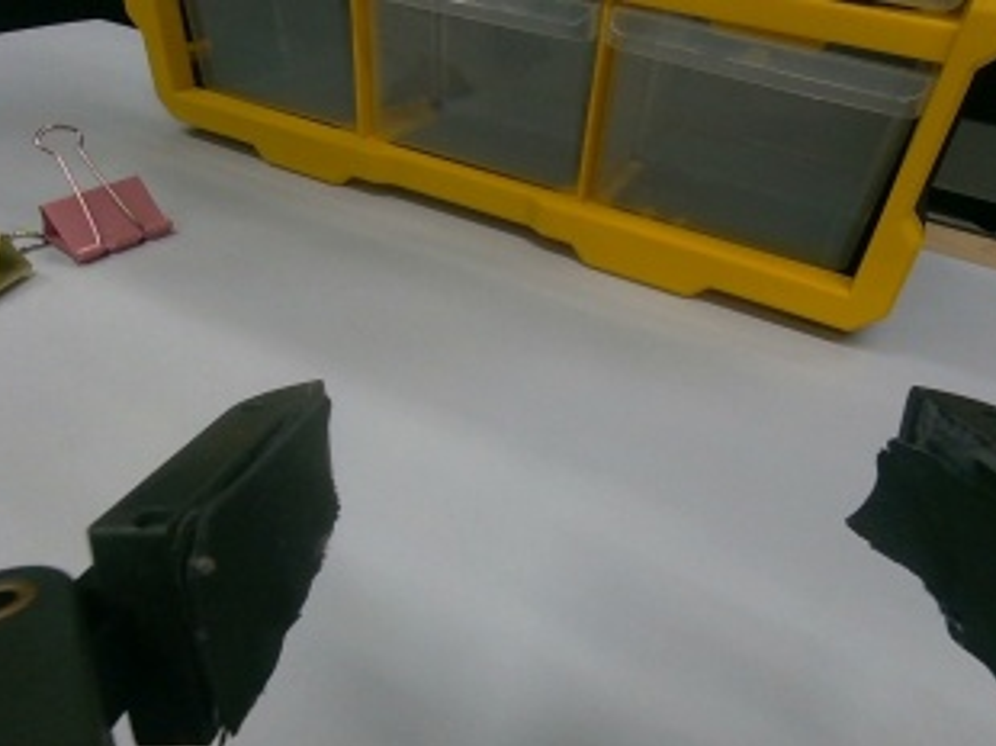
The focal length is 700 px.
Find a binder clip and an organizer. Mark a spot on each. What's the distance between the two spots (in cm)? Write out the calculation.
Binder clip: pixel (101, 220), depth ≈ 28.8 cm
Organizer: pixel (702, 136), depth ≈ 27.7 cm
Difference in the image plane ≈ 24.8 cm
Depth difference = 28.8 - 27.7 = 1.1 cm
Straight-line distance = sqrt(difference in the image plane^2 + depth difference^2) = sqrt(24.8^2 + 1.1^2) = 24.8 cm
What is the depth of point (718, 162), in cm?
27.9
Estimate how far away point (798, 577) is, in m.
0.19
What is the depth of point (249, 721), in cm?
15.0
